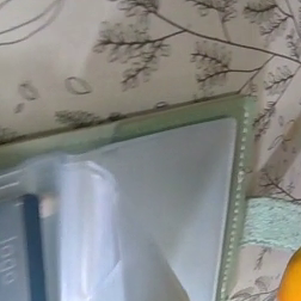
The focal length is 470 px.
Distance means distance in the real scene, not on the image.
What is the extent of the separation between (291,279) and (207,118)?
2.14 inches

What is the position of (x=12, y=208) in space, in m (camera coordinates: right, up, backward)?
(-0.029, -0.012, -0.098)

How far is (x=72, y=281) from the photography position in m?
0.116

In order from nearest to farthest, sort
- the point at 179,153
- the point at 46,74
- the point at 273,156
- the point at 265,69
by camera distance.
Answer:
the point at 46,74, the point at 179,153, the point at 265,69, the point at 273,156

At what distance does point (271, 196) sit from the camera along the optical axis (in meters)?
0.195

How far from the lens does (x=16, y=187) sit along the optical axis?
0.319ft

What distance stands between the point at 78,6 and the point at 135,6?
1.7cm

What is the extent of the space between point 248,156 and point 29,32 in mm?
99

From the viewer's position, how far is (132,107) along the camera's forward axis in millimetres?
125

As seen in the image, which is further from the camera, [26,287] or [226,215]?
[226,215]

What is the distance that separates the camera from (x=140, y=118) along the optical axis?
0.126 metres

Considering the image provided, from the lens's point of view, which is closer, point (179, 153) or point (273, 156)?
point (179, 153)

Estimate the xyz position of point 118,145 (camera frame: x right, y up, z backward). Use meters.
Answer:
(-0.008, 0.001, -0.120)

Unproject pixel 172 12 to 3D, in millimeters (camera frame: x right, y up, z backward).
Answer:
(6, 36, -126)

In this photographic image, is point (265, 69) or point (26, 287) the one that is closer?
point (26, 287)

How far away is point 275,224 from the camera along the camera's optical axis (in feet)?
0.608

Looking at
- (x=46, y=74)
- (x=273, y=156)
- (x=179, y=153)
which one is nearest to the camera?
(x=46, y=74)

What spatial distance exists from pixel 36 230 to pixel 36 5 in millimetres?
48

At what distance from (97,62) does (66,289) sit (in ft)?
0.186

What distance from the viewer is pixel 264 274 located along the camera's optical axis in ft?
0.703

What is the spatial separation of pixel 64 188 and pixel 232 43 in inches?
2.88

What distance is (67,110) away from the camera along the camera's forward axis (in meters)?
0.111

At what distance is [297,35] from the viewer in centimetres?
17.2
